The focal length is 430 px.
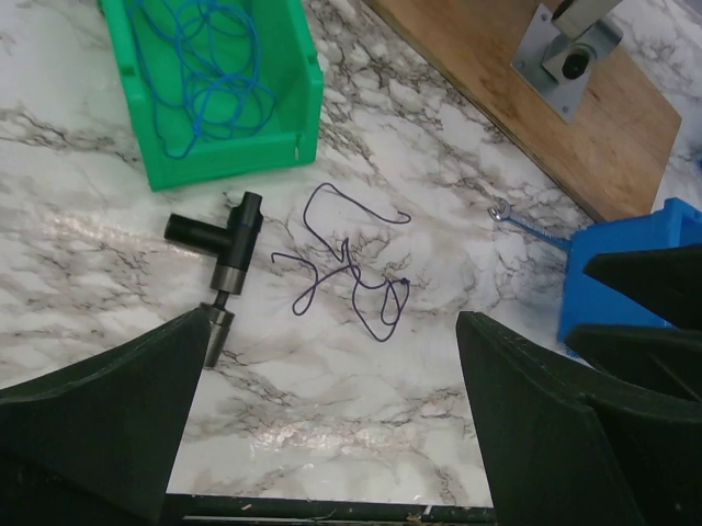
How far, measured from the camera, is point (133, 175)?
30.6 cm

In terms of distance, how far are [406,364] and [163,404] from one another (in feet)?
0.97

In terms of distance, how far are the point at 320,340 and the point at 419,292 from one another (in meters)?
0.10

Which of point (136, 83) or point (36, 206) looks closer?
point (136, 83)

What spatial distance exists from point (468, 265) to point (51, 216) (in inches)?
13.63

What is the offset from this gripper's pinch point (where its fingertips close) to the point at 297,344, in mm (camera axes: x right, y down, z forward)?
(-39, 43, 197)

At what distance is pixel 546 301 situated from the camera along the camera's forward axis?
0.46m

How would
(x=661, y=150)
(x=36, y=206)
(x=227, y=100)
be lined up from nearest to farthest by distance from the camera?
(x=36, y=206)
(x=227, y=100)
(x=661, y=150)

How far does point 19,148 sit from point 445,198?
339 mm

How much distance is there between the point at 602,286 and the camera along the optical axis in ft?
1.40

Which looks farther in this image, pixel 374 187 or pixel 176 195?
pixel 374 187

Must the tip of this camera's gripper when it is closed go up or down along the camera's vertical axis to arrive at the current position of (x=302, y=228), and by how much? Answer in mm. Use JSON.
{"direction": "up", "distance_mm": 52}

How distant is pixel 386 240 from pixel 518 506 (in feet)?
0.98

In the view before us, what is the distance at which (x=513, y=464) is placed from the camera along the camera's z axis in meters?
0.10

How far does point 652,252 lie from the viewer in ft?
0.90

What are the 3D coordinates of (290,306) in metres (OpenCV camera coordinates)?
(-0.051, 0.031, 0.346)

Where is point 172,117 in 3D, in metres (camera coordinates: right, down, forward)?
(-0.135, -0.112, 0.318)

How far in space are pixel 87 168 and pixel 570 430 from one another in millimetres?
327

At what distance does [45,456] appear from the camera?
68 millimetres

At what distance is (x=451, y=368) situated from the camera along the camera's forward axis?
40.5 centimetres

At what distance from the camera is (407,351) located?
387 mm

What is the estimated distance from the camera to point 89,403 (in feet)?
0.26

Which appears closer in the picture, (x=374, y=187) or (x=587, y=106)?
(x=374, y=187)

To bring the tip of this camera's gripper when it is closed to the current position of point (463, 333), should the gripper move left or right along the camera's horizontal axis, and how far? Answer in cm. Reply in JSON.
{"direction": "right", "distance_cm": 4.3}

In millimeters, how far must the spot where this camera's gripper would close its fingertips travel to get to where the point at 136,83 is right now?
191

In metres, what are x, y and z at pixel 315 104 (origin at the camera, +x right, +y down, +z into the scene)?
(-0.027, -0.113, 0.295)

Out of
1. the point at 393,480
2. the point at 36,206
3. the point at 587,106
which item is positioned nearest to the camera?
the point at 36,206
